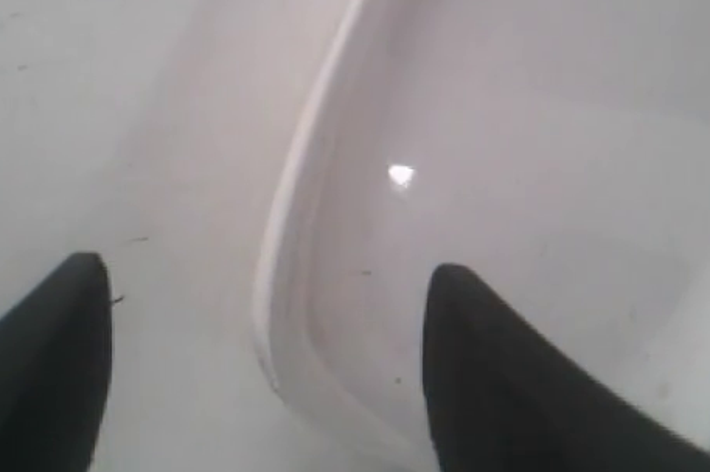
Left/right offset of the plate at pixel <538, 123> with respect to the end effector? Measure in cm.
Right by 8.2 cm

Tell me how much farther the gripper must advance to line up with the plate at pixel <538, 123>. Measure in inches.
5.2 in

